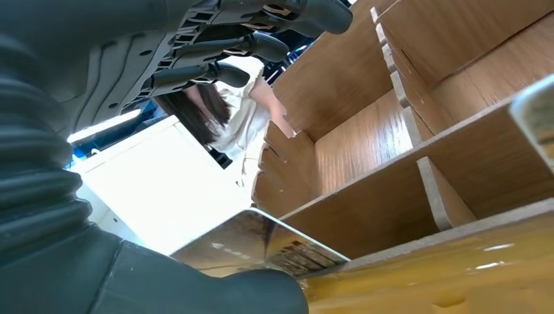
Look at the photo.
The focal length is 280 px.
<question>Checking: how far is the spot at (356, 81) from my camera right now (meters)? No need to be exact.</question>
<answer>0.23</answer>
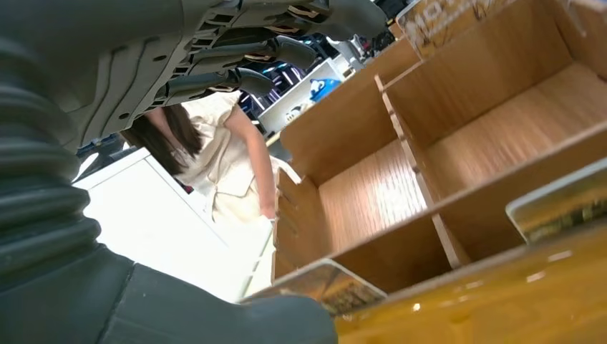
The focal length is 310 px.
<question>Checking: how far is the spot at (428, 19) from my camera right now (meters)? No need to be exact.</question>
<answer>0.20</answer>
